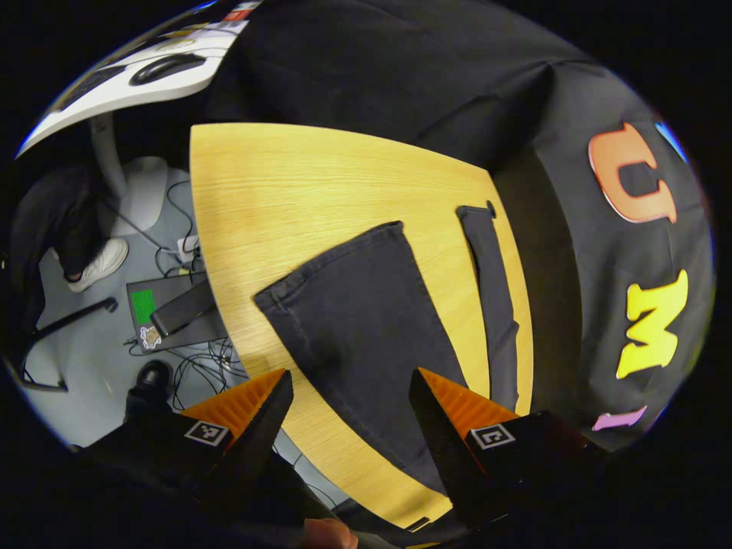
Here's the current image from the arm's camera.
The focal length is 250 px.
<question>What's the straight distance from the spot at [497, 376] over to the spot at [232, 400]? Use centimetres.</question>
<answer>52.5 centimetres.</answer>
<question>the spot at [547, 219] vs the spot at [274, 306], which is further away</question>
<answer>The spot at [547, 219].</answer>
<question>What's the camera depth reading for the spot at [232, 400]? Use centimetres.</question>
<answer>9.2 centimetres.</answer>
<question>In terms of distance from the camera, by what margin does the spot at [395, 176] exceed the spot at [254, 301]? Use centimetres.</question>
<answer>15.1 centimetres.</answer>
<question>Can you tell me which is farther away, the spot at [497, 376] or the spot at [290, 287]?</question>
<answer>The spot at [497, 376].</answer>
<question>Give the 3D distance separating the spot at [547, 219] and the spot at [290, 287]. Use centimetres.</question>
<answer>68.5 centimetres.</answer>
